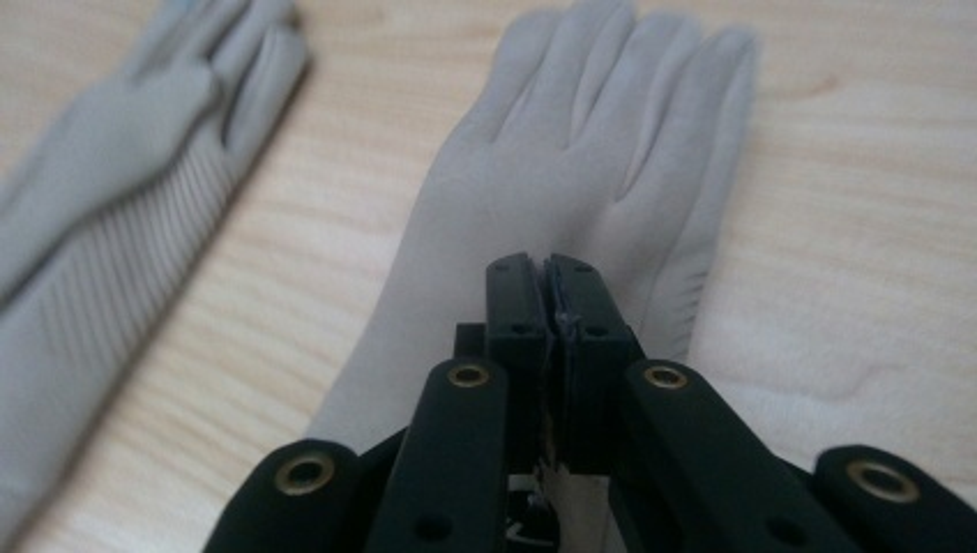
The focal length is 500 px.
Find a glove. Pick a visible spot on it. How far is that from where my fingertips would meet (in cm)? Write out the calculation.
Where the fingertips would meet: pixel (526, 314), depth ≈ 11.2 cm
Glove: pixel (584, 167), depth ≈ 15.1 cm
Ahead = object depth − fingertip depth = 15.1 − 11.2 = 3.9 cm
Right of the fingertips ≈ 2.0 cm
Down from the fingertips ≈ -4.2 cm
Straight-line distance = √(ahead² + right² + down²) = √(3.9² + 2.0² + (-4.2)²) = 6.1 cm
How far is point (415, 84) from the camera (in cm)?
18.2
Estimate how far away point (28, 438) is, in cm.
13.3
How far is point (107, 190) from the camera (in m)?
0.166
